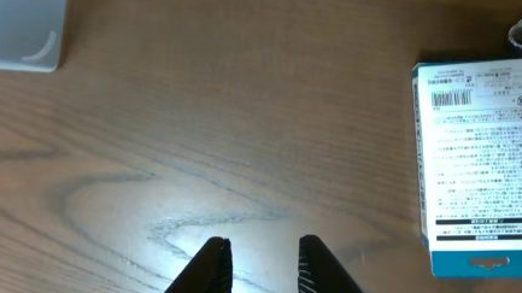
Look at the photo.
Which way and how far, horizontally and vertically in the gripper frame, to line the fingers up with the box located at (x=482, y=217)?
right: 15.3 centimetres and down: 9.8 centimetres
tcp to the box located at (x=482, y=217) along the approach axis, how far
around 14.5 centimetres
